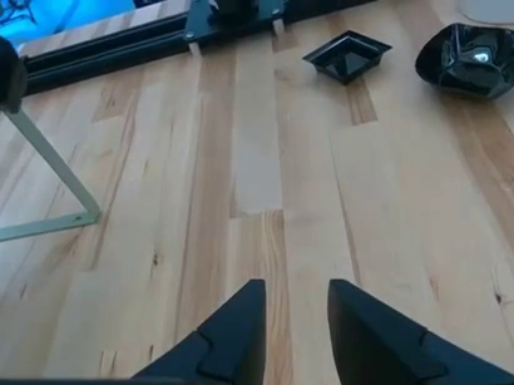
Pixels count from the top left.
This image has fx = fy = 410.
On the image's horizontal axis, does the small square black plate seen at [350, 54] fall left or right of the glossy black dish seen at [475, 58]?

Left

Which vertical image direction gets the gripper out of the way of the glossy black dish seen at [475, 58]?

Down

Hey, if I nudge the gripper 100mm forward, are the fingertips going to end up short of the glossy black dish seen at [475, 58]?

Yes

